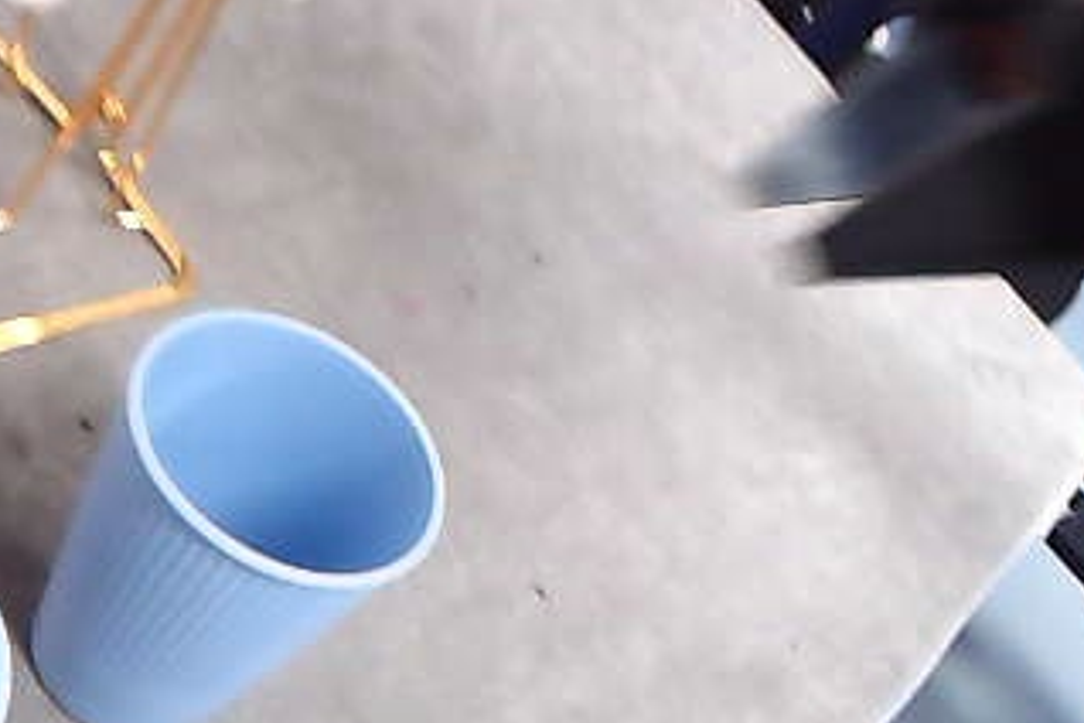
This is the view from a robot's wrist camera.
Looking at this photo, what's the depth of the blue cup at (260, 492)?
approx. 447 millimeters
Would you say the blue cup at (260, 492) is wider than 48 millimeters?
yep
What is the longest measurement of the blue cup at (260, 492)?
approx. 118 millimeters
